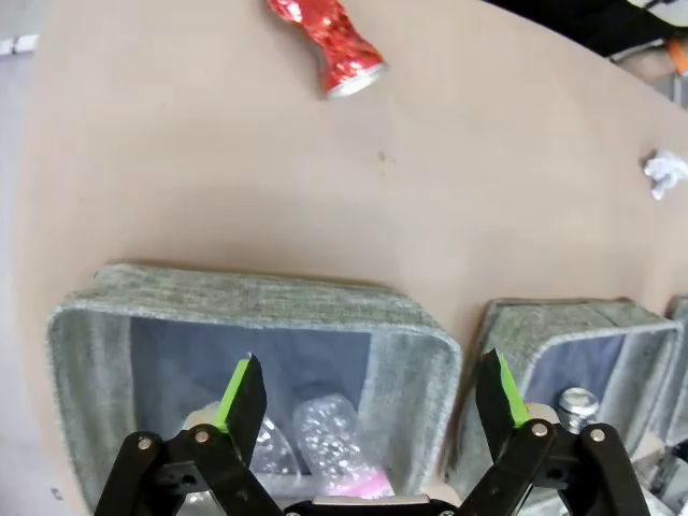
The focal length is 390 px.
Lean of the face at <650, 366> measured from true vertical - 5 degrees
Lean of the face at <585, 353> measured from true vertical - 89 degrees
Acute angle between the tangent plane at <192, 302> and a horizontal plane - 87 degrees
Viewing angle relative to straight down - 16 degrees
